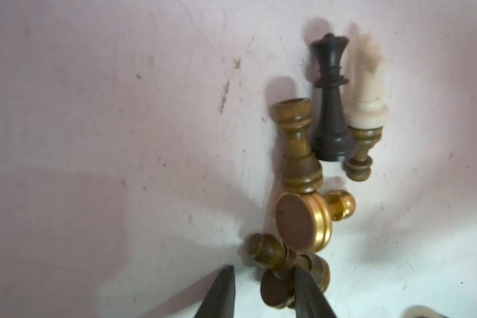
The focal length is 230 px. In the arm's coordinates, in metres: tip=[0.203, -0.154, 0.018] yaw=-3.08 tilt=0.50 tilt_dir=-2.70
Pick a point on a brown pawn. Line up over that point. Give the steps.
Brown pawn: at (274, 291)
Spot straight below the gripper: (254, 267)
Offset right in the image ≈ 0.005 m
Offset up in the image ≈ -0.006 m
Image right, in the arm's axes = (cos(yaw), sin(yaw)) = (cos(-3.08), sin(-3.08)) = (-0.998, -0.062)
Image up, in the arm's axes = (-sin(yaw), cos(yaw)) = (0.062, -0.998)
Move = offset right × image right + offset up × image up = 0.005 × (-0.998, -0.062) + (-0.006) × (0.062, -0.998) = (-0.005, 0.006) m
New position = tip + move = (0.203, -0.154) + (-0.005, 0.006) = (0.198, -0.148) m
Distance to move = √((-0.005)² + 0.006²) = 0.008 m
Lined up before the move (within 0.02 m)? 0.008 < 0.02, so yes
